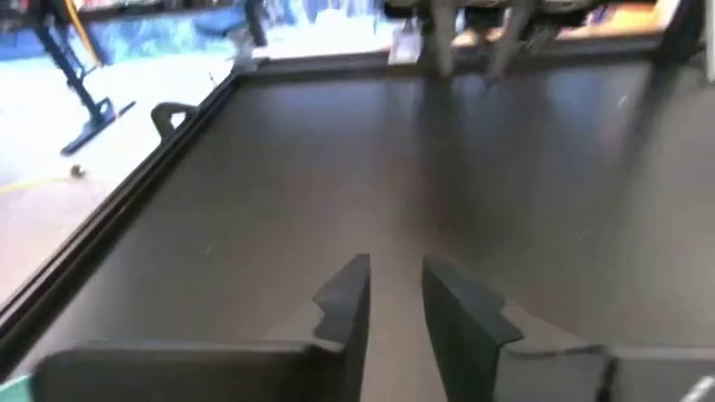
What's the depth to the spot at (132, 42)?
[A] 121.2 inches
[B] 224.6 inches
A
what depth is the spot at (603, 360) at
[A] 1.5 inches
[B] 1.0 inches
A
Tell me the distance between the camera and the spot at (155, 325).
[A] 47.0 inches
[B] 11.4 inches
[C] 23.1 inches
B
